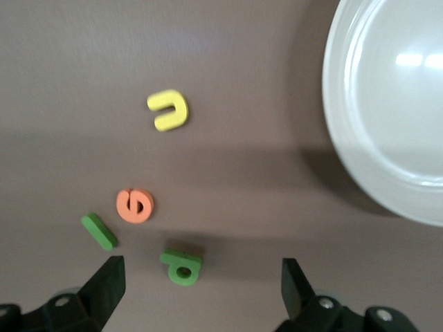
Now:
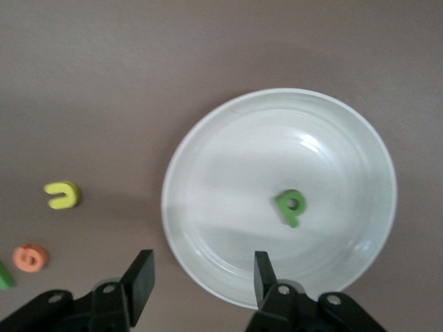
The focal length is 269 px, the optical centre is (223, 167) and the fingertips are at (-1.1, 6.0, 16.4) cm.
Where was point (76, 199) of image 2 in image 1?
[188, 113]
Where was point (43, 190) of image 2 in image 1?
[147, 104]
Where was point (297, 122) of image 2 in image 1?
out of view
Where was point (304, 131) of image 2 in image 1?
out of view
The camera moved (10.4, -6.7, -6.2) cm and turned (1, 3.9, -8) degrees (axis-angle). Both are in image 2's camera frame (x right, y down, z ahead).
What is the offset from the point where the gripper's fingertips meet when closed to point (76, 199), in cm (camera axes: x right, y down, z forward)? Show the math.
In image 1: (188, 113)
Lens distortion: small
Without the rotation = (188, 113) rotated by (-1, -3.9, 8) degrees = (177, 112)
Disparity in x = 177 - 76 = 101 px
Pixels from centre = 177 - 223 = -46 px
Depth = (focal length * move right - pixels from centre * move ahead) / disparity = (269 * 10.4 - (-46) * (-6.2)) / 101 = (2797.6 - 285.2) / 101 = 2512.4 / 101 = 24.9 cm
Right of the camera ≈ -13.7 cm
Down from the camera ≈ 3.1 cm
Offset = (right, down, depth) - fingertips = (-13.7, 3.1, 24.9) - (-1.1, 6.0, 16.4) = (-12.6, -2.9, 8.5) cm
Would the fingertips close on that exact spot? no
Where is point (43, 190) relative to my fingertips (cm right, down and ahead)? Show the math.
In image 1: (147, 104)
Lens distortion: small
Without the rotation = (147, 104) rotated by (-1, -3.9, 8) degrees = (137, 96)
Disparity in x = 137 - 43 = 94 px
Pixels from centre = 137 - 223 = -86 px
Depth = (focal length * move right - pixels from centre * move ahead) / disparity = (269 * 10.4 - (-86) * (-6.2)) / 94 = (2797.6 - 533.2) / 94 = 2264.4 / 94 = 24.1 cm
Right of the camera ≈ -16.3 cm
Down from the camera ≈ 2.1 cm
Offset = (right, down, depth) - fingertips = (-16.3, 2.1, 24.1) - (-1.1, 6.0, 16.4) = (-15.2, -3.9, 7.7) cm
Would the fingertips close on that exact spot? no
